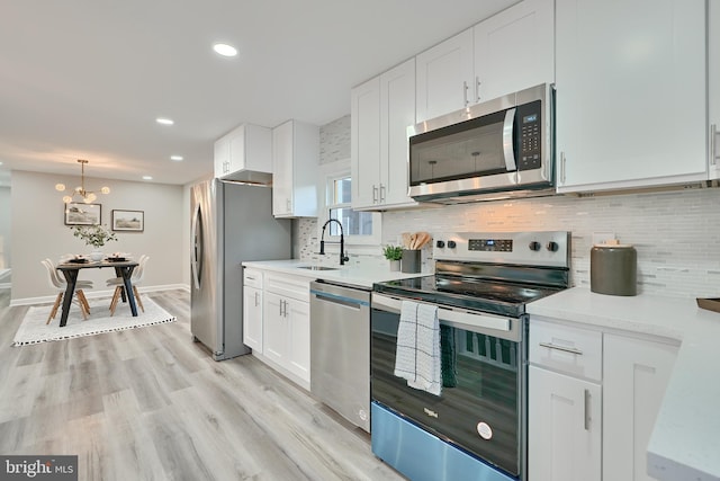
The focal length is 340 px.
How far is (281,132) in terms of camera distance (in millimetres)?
3582

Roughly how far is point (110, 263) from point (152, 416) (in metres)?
3.82

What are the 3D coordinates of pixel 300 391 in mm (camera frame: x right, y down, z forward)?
(-460, 1173, 2648)

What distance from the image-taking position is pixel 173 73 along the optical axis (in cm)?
248

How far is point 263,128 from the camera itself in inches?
144

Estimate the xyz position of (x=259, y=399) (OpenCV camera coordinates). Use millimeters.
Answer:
(-744, 1172, 2514)

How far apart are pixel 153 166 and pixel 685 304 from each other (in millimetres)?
6583

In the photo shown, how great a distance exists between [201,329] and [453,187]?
10.1 ft

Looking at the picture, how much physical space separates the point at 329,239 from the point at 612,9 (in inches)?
106

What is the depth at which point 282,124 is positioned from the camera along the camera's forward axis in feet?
11.7

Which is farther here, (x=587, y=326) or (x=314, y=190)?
(x=314, y=190)

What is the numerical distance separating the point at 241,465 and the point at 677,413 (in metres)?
1.93

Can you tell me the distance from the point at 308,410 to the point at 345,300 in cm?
90

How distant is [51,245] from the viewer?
632cm

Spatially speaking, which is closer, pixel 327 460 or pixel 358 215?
pixel 327 460

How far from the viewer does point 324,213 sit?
11.6ft

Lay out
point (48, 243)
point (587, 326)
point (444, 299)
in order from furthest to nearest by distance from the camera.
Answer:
point (48, 243), point (444, 299), point (587, 326)

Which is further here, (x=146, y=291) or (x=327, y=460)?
(x=146, y=291)

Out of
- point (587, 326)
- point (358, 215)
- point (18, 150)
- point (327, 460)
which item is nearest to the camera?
point (587, 326)

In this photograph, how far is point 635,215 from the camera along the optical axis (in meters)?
1.57

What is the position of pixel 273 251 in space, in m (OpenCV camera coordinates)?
(-0.95, 0.12, 3.75)

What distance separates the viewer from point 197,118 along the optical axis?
11.3 feet

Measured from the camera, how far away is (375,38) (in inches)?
80.3
